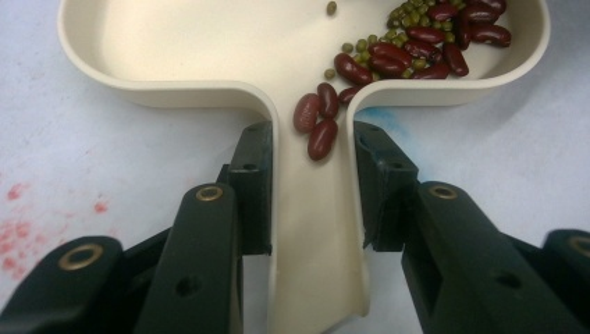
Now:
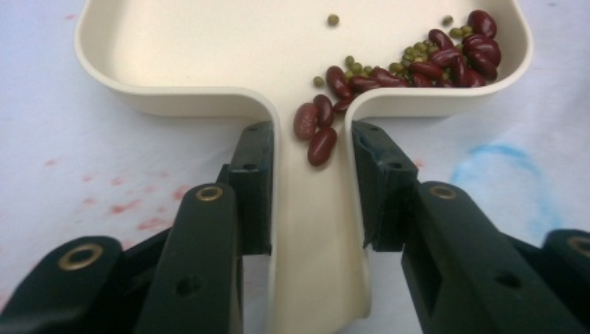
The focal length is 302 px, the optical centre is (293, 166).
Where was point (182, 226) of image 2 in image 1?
on the gripper
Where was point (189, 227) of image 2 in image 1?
on the gripper
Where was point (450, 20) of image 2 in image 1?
out of view
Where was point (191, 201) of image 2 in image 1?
on the gripper
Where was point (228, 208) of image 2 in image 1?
on the gripper
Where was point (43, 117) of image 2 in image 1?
out of view
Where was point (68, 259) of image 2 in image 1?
on the gripper
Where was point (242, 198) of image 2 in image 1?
on the gripper
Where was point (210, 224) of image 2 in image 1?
on the gripper
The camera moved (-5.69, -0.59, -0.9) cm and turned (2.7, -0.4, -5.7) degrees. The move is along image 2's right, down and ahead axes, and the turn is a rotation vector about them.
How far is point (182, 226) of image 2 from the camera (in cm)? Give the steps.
Match in image 1: it moves with the camera, so can't triangulate
Estimated depth: about 5.9 cm
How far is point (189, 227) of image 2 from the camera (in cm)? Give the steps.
Match in image 1: it moves with the camera, so can't triangulate
Estimated depth: about 5.9 cm
